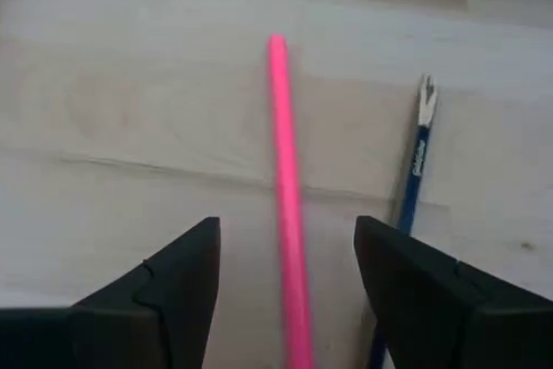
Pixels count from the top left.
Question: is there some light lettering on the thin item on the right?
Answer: yes, there's some light lettering on its side.

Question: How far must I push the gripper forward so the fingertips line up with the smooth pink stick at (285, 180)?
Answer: 2.7 cm.

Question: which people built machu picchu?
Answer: machu picchu was built by the inca.

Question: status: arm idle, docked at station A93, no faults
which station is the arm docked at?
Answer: it's docked at station A93.

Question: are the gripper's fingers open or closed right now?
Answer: they're open, with a clear gap between them.

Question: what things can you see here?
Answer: there's a long pink stick, a dark blue pen-like thing with a pale tip, and two black gripper fingers over a pale wooden surface.

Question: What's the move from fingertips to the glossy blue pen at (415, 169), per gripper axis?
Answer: 5.0 cm right / 1.0 cm up / 3.3 cm forward.

